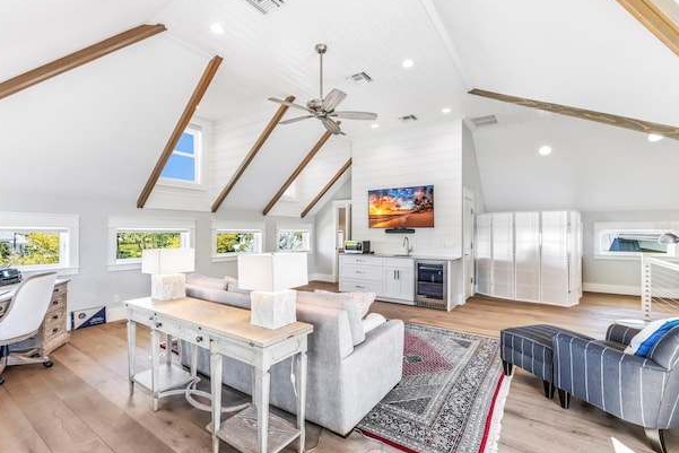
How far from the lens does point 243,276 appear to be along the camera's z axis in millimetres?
2105

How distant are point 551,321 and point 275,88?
5515 millimetres

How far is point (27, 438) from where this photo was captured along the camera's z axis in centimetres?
208

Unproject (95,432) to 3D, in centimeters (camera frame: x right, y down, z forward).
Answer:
(-171, 144, 215)

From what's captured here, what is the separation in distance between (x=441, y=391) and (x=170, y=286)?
259cm

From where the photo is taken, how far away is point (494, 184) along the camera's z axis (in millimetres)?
6949

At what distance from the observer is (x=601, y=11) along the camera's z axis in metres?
2.03

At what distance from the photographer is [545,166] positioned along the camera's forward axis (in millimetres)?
6192

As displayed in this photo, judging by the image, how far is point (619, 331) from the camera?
2778mm

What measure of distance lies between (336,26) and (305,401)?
3.49 meters

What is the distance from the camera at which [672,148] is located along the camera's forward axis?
17.3 ft

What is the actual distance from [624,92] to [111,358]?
18.9ft

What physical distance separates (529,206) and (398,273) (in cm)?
355

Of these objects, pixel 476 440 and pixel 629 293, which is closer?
pixel 476 440

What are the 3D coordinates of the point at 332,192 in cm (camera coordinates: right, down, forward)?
(-19, -91, 829)

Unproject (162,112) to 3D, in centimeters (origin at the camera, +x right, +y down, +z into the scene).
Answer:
(-235, -151, 408)

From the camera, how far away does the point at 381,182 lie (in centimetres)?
660

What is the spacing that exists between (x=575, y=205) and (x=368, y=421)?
22.2 ft

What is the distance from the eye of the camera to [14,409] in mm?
2415

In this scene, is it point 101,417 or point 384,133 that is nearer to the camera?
point 101,417

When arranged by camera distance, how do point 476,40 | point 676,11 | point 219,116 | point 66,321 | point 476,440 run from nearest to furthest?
1. point 676,11
2. point 476,440
3. point 476,40
4. point 66,321
5. point 219,116

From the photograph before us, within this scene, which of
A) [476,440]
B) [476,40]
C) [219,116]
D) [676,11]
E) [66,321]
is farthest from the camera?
[219,116]

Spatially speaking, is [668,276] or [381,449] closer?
[381,449]
